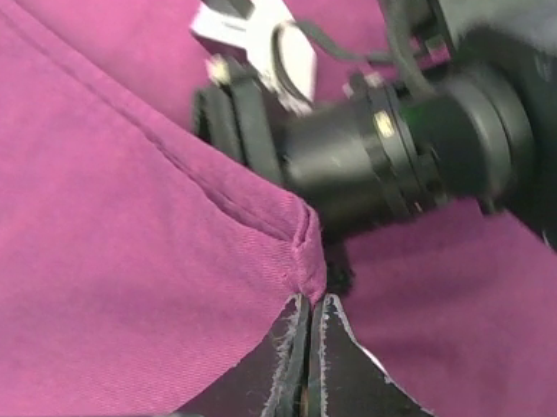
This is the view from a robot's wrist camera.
checking depth order, pixel (134,281) or pixel (485,86) nearer the camera?

pixel (485,86)

What's the z-distance of pixel (364,262) from the camera in m?

0.266 meters

Check whether the distance from the camera to pixel (445,29) is below 0.09 meters. Reply YES or NO.

NO

Range to pixel (48,180) in m?

0.297 meters

For this image, determine the depth of pixel (143,9). Give it in m.

0.323 meters

